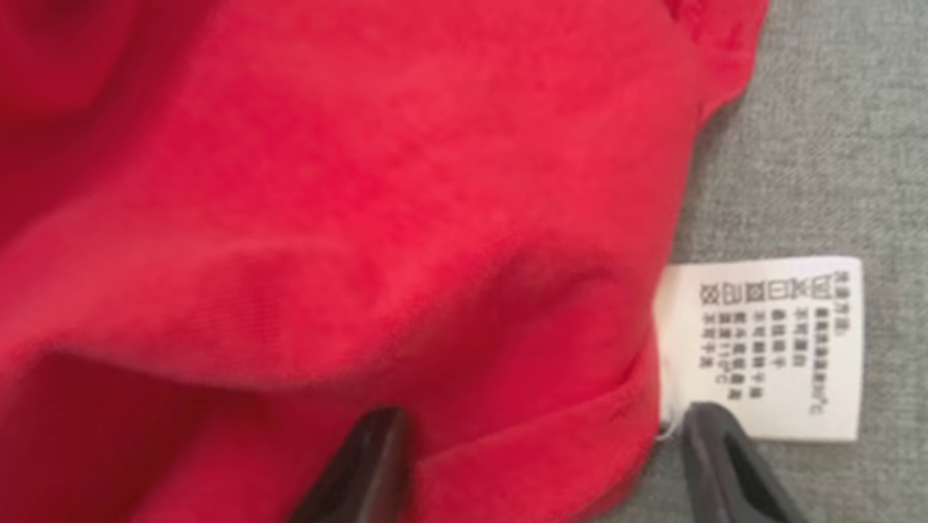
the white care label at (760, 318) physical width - 2.6 cm.
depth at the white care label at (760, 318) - 9.7 cm.
